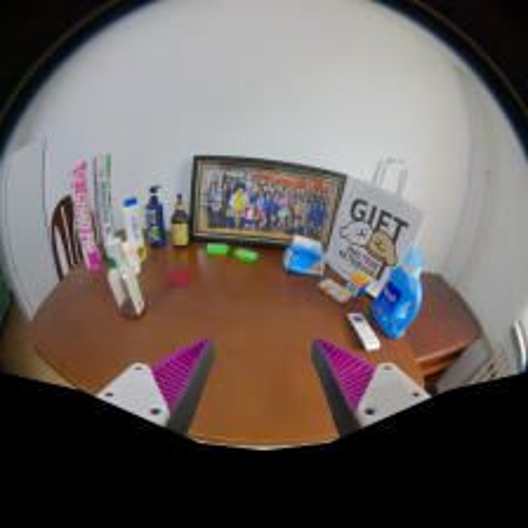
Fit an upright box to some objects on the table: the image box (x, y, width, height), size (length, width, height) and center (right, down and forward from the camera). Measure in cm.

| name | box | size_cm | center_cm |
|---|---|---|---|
| white remote control | [346, 314, 34, 37] | [12.4, 5.3, 1.9] | [26.3, 18.1, 48.2] |

